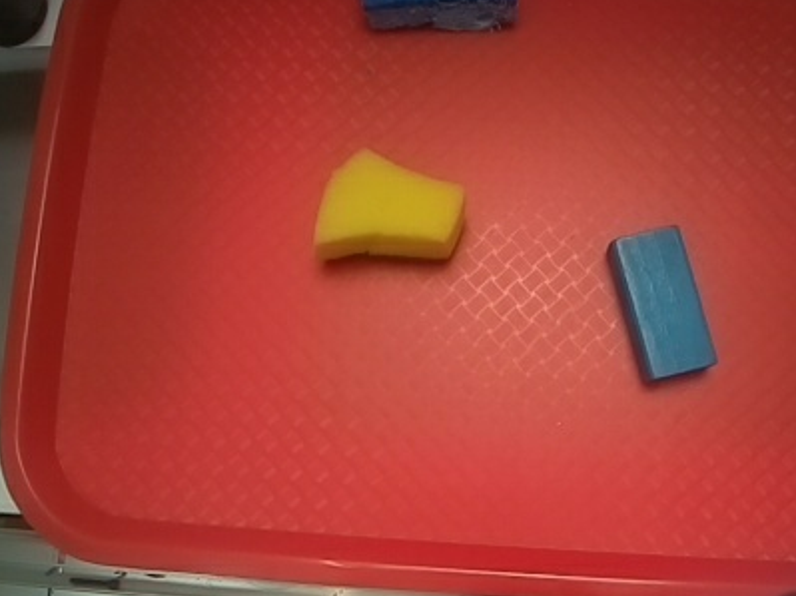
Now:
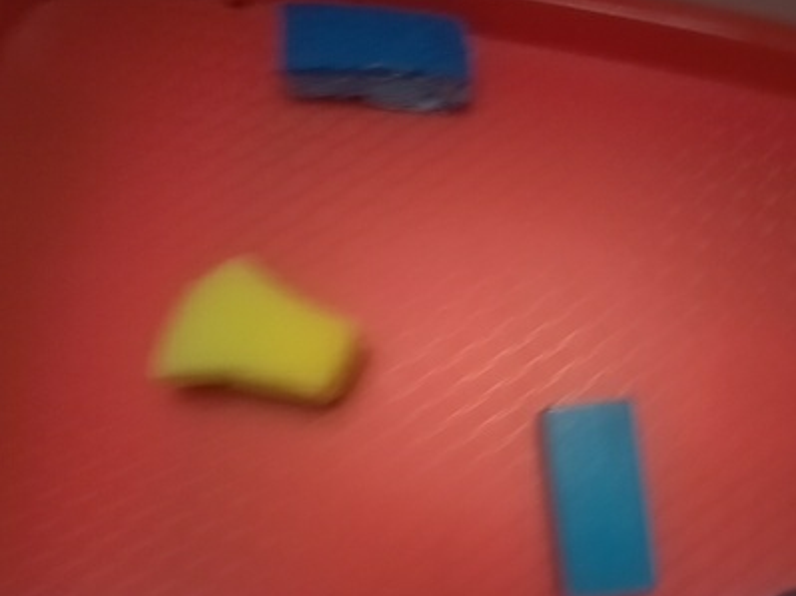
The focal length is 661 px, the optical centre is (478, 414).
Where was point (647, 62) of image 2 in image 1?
out of view
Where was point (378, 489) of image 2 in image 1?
[491, 321]
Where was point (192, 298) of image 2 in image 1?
[333, 184]
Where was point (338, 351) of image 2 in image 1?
[454, 211]
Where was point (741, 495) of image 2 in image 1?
[771, 294]
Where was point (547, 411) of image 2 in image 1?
[616, 242]
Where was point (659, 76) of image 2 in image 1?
out of view
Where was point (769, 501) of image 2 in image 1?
[793, 296]
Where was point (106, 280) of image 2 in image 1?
[248, 187]
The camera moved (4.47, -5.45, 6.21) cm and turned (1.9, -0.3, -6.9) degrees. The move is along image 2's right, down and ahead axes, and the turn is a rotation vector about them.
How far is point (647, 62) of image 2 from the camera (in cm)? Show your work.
Same point in image 1: out of view, so can't triangulate
Depth by eye ≈ 24.1 cm
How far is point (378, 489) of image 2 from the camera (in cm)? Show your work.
Same point in image 1: (491, 321)
Lens distortion: small
With the camera's turn undone = (491, 321) rotated by (-1.9, 0.3, 6.9) degrees = (504, 346)
Parallax in y = 346 - 489 = -143 px
Pixels from centre = 346 - 414 = -68 px
Depth = (focal length · move down - pixels from centre · move ahead) / parallax = (661 · (-5.45) - (-68) · 6.21) / (-143) = (-3602.45 - (-422.28)) / (-143) = -3180.17 / (-143) = 22.2 cm
